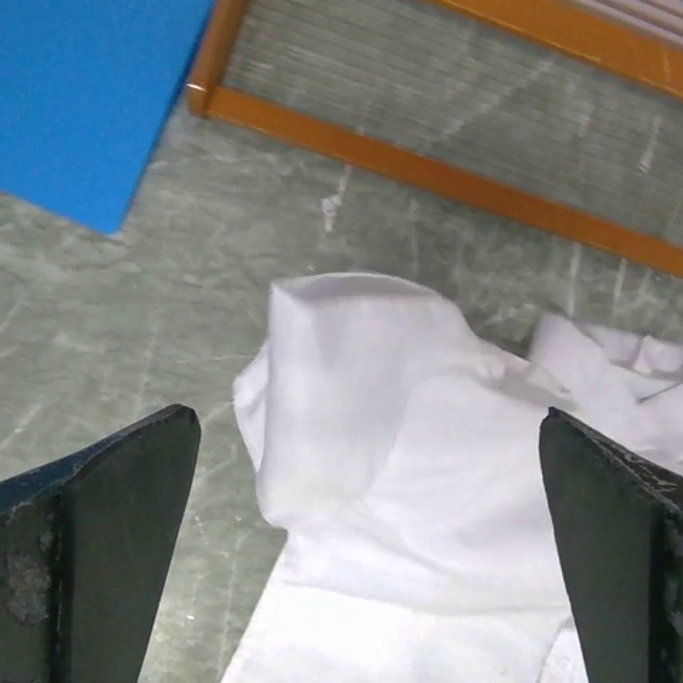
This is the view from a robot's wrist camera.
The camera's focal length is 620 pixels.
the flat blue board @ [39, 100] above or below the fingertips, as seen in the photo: above
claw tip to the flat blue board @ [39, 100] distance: 382 millimetres
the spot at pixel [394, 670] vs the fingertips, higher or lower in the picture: lower
